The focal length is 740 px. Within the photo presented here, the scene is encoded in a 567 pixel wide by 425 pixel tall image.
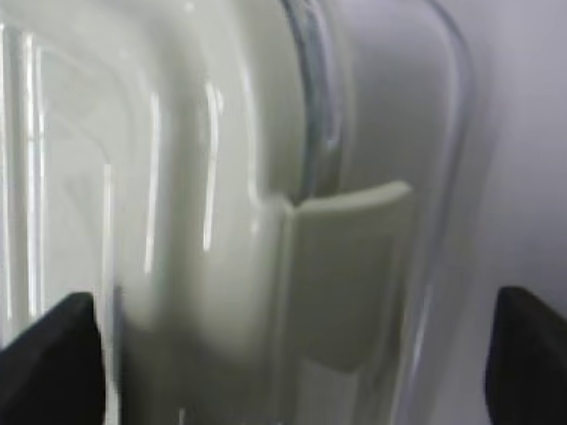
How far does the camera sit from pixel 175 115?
0.092 m

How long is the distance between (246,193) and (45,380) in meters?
0.037

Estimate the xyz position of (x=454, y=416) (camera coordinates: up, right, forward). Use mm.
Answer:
(-39, 33, 144)

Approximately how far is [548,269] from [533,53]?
3.5cm

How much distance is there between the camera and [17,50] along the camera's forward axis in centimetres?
13.9

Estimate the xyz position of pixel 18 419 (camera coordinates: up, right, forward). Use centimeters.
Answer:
(-2.4, -3.1, 8.9)

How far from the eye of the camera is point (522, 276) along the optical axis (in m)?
0.126

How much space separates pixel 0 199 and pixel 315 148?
9.6 cm

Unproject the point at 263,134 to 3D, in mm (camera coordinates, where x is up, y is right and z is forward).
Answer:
(9, -2, 85)

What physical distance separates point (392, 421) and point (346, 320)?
0.065 m

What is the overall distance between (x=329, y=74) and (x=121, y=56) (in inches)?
1.19

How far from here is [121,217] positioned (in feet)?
0.360

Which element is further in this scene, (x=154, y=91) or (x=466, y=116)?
(x=466, y=116)

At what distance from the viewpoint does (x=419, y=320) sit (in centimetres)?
14.6

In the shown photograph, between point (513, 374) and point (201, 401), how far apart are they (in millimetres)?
45

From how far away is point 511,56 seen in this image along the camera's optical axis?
120mm

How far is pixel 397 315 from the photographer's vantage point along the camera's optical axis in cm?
11.0

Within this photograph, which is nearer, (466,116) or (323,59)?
(323,59)

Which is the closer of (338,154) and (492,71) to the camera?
(338,154)

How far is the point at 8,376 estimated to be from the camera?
9.3 cm

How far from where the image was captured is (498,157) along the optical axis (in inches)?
4.95
